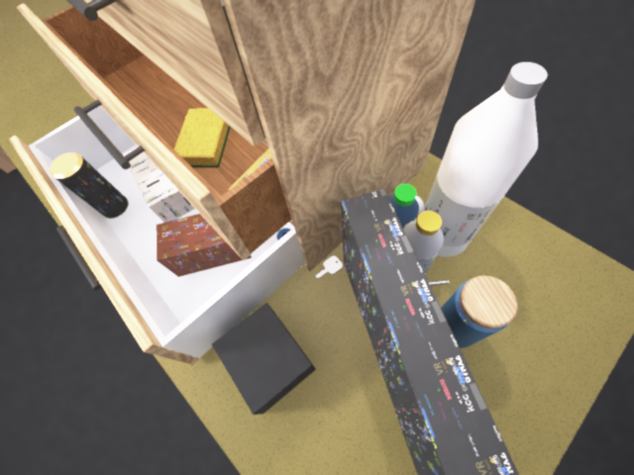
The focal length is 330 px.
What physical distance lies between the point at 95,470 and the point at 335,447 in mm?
1173

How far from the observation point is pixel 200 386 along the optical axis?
492mm

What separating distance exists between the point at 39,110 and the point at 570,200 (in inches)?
75.72

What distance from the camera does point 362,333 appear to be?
0.505 m

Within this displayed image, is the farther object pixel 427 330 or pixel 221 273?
pixel 221 273

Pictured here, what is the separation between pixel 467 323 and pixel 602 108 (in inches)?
77.00

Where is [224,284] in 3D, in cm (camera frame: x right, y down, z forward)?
(-15.6, 7.9, 55.2)

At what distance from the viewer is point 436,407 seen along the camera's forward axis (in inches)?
11.16

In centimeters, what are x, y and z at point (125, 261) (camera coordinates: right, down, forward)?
(-30.6, 3.9, 52.3)

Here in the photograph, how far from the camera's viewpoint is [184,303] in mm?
543

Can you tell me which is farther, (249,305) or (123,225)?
(123,225)

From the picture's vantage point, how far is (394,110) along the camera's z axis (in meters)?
0.405

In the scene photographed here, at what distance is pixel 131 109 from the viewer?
15.29 inches

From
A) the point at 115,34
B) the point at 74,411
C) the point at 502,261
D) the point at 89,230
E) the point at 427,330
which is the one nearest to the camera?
the point at 427,330

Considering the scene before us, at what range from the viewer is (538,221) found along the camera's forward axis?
564mm

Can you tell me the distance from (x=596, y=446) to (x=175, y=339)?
1.343 meters

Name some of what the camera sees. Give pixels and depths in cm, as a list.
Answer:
- bottle (485, 157): 34.4 cm
- can (88, 184): 55.1 cm
- box (263, 359): 44.4 cm

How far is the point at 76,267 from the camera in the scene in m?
1.511
